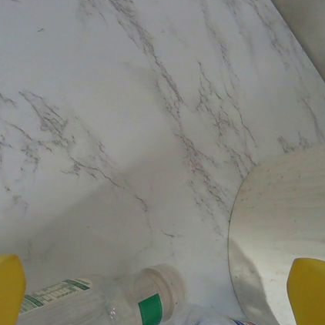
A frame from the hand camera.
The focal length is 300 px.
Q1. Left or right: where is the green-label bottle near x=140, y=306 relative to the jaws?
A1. Left

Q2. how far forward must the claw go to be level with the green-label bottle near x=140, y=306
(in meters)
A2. 0.06 metres

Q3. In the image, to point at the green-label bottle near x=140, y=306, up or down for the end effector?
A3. Down

